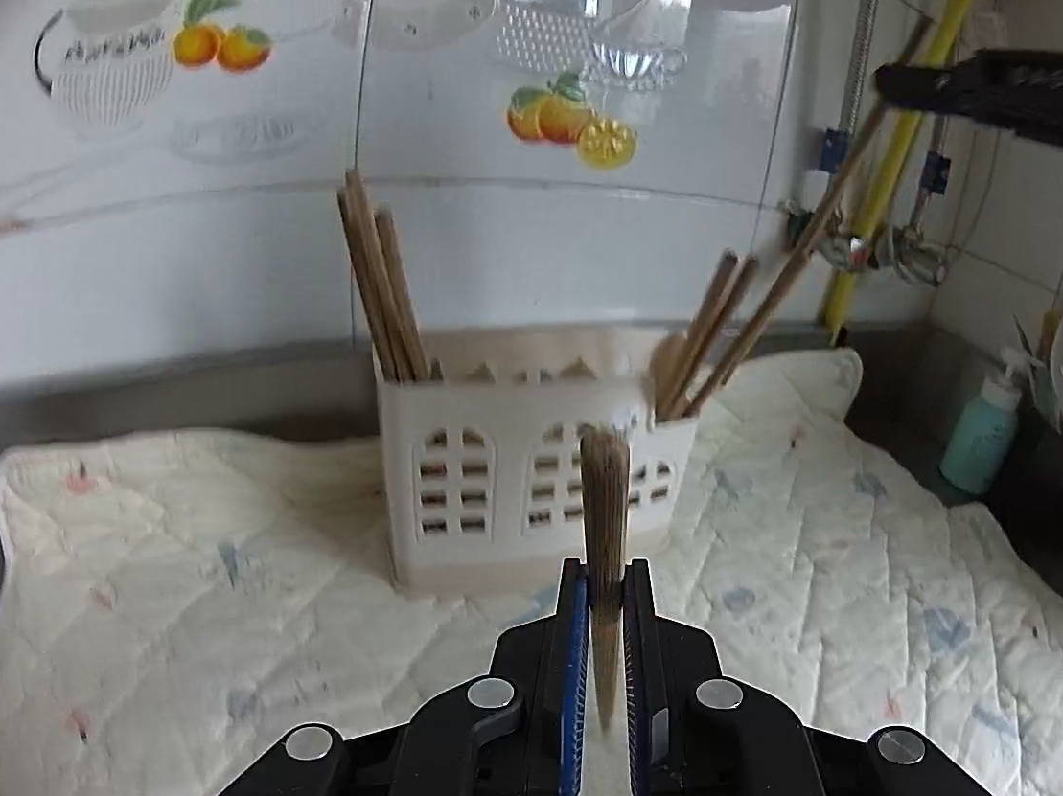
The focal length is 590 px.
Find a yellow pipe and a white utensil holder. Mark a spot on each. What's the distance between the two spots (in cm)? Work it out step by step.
Yellow pipe: at (882, 186), depth ≈ 49.3 cm
White utensil holder: at (483, 459), depth ≈ 30.6 cm
Difference across the image ≈ 41.4 cm
Depth difference = 49.3 - 30.6 = 18.7 cm
Distance = √(difference across the image² + depth difference²) = √(41.4² + 18.7²) = 45.4 cm
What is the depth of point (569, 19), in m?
0.33
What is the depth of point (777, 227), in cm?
49.9
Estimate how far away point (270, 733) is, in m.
0.23
